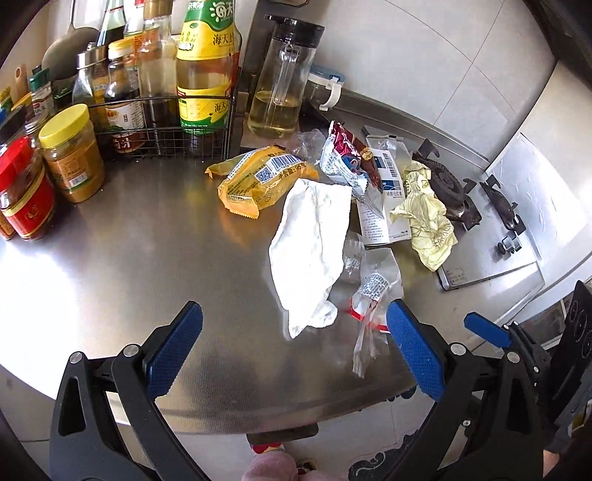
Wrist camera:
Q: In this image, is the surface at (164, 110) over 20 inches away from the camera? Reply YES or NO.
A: NO.
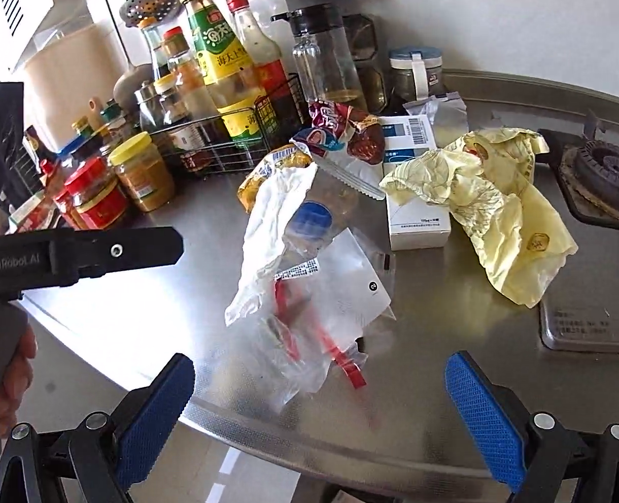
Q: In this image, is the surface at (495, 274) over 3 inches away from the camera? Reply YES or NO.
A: YES.
